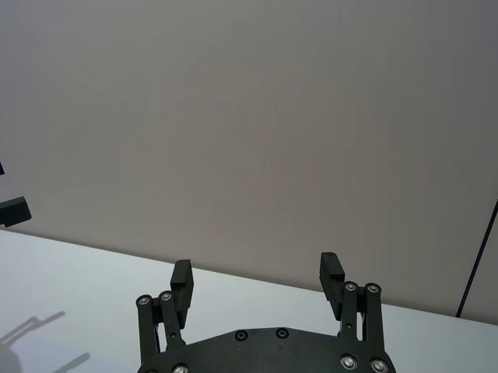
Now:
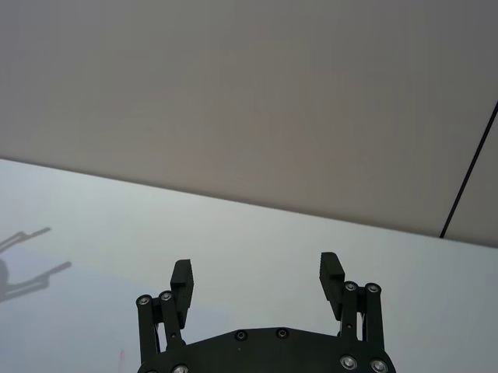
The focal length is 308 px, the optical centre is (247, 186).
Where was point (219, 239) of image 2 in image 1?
[240, 323]
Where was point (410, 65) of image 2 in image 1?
[419, 163]
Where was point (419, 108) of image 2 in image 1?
[429, 199]
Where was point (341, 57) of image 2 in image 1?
[357, 154]
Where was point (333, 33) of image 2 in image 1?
[350, 134]
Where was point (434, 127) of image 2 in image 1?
[444, 215]
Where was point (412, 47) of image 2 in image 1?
[421, 148]
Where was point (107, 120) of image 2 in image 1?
[127, 199]
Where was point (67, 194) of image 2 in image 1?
[80, 272]
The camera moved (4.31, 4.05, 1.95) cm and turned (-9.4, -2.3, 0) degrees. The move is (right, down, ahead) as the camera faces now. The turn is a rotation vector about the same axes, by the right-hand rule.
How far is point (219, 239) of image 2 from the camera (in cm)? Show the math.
Match in image 1: (240, 323)
Lens distortion: small
Corrected for the turn = (240, 323) rotated by (9.4, 2.3, 0) degrees = (252, 266)
Parallax in x = 252 − 219 = 33 px
Pixels from centre = 252 − 247 = 5 px
Depth = (focal length × move right − pixels from centre × move ahead) / parallax = (308 × 4.31 − 5 × 1.95) / 33 = (1327.48 − 9.75) / 33 = 1317.73 / 33 = 39.9 cm
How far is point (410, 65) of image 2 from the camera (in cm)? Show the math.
Match in image 1: (419, 163)
Lens distortion: small
Corrected for the turn = (419, 163) rotated by (9.4, 2.3, 0) degrees = (441, 110)
Parallax in y = 110 − 65 = 45 px
Pixels from centre = 110 − 186 = -76 px
Depth = (focal length × move down − pixels from centre × move ahead) / parallax = (308 × 4.05 − (-76) × 1.95) / 45 = (1247.4 − (-148.2)) / 45 = 1395.6 / 45 = 31.0 cm
